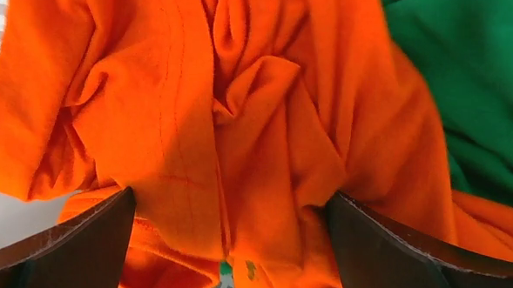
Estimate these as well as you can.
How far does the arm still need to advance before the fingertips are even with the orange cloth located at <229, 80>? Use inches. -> 0.8 inches
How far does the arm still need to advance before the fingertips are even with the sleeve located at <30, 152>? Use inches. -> 0.5 inches
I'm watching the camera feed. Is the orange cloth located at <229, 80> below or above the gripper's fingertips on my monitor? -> above
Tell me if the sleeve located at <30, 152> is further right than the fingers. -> no
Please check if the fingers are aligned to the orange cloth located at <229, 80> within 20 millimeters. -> no
